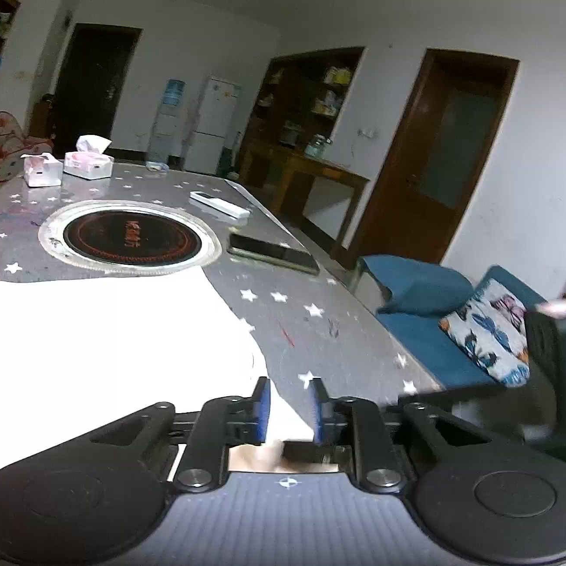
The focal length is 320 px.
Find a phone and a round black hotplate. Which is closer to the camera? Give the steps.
Phone: at (245, 246), depth ≈ 54.0 cm
Round black hotplate: at (114, 236), depth ≈ 44.8 cm
Compare the depths: 44.8 < 54.0
Answer: round black hotplate
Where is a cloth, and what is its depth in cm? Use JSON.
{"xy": [61, 358], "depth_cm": 21.5}
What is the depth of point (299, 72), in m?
3.487
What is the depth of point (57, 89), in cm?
278.6
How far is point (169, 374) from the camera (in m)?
0.251
